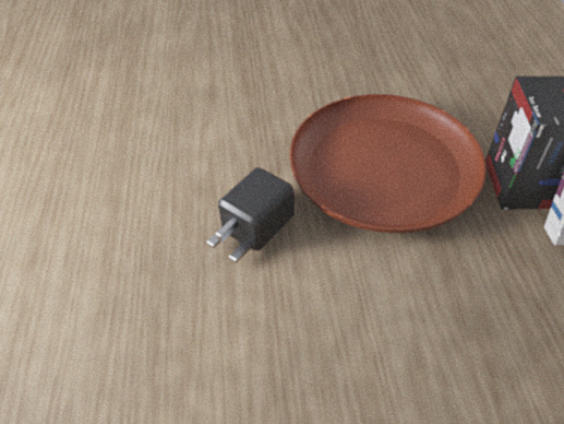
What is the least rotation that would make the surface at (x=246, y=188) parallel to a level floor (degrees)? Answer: 2
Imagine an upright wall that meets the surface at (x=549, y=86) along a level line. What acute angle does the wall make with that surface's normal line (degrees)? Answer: 0
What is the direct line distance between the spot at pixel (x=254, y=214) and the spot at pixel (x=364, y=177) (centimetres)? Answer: 11
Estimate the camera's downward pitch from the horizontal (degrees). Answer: 50
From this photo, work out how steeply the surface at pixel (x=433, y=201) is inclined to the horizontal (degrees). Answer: 0
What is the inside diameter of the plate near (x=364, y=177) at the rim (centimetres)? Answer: 16
